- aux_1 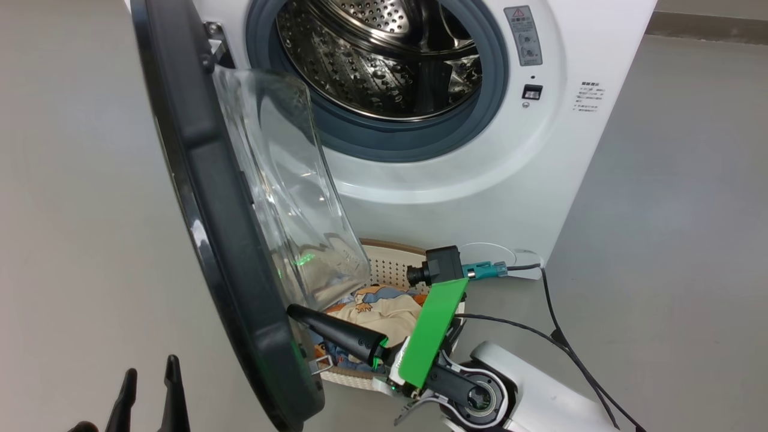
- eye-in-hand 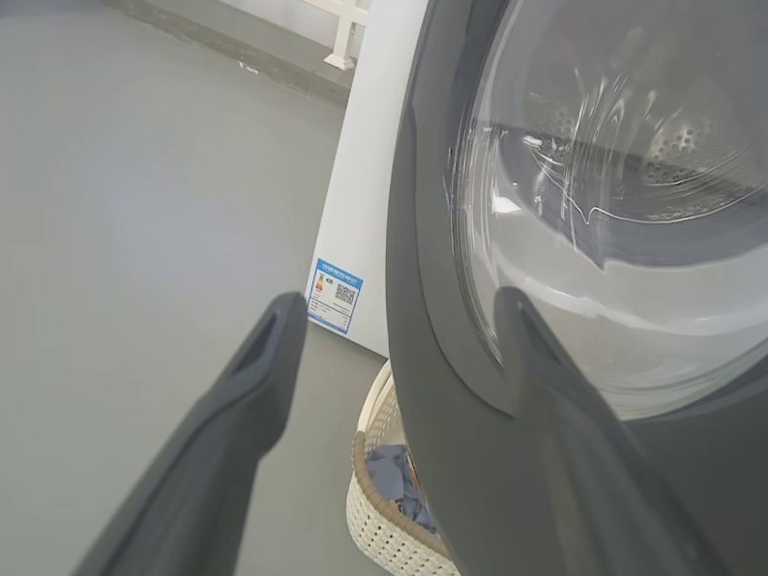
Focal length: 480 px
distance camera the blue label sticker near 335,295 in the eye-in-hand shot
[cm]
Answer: about 60.9 centimeters
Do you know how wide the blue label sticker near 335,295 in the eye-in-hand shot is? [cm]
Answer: about 6.4 centimeters
